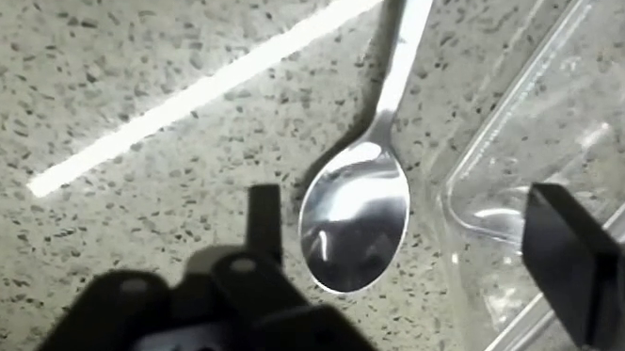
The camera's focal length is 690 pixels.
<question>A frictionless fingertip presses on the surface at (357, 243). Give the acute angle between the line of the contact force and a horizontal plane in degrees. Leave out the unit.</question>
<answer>85</answer>
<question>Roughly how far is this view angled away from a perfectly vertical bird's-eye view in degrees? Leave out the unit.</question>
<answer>42</answer>
